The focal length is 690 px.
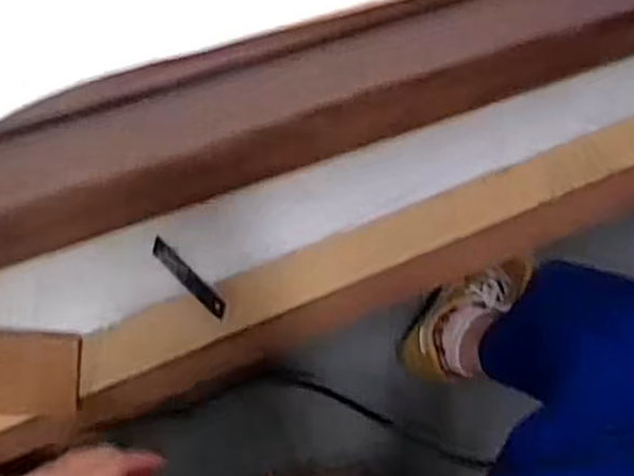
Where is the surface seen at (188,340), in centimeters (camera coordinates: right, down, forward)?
(-13.4, 10.7, 71.9)

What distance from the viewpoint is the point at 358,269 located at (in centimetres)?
75.2

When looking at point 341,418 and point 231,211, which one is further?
point 341,418

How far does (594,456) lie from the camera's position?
1.746 feet

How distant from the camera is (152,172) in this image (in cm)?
44.1

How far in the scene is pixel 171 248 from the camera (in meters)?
0.708

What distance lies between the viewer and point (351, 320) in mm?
836

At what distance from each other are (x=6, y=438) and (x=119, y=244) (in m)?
0.246

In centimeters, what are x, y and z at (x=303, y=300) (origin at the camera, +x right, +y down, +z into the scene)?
(-1.5, 6.7, 74.9)

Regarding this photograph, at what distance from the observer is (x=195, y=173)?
0.455m

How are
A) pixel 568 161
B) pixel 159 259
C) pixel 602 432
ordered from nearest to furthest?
pixel 602 432, pixel 159 259, pixel 568 161

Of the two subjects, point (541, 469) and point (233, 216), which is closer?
point (541, 469)

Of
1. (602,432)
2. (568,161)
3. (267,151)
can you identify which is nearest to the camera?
(267,151)

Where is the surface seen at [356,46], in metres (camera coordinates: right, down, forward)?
(0.026, -0.126, 0.457)

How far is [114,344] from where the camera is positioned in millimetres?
704

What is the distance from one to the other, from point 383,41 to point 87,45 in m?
0.414

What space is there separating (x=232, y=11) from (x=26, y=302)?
0.372 metres

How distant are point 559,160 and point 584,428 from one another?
1.116 feet

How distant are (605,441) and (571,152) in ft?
1.185

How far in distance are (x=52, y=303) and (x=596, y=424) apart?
1.674ft

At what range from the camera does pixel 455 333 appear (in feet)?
2.850

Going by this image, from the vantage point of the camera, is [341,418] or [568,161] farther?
[341,418]

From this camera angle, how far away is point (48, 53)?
0.735m
